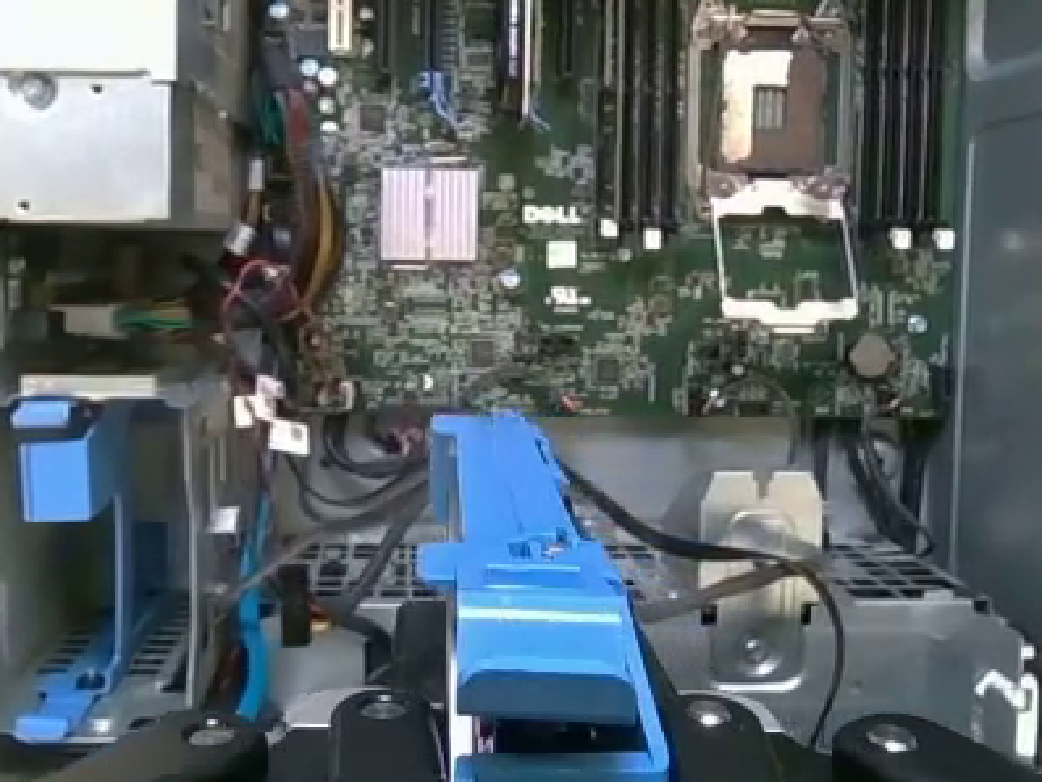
(1) Using a camera frame where z increases straight out from the lens, is the z value of the blue bracket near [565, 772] larger than that of the small silver chip near [429, 205]?
Solution: No.
(2) Is it correct to say that the small silver chip near [429, 205] sits farther from the camera than the blue bracket?
Solution: Yes.
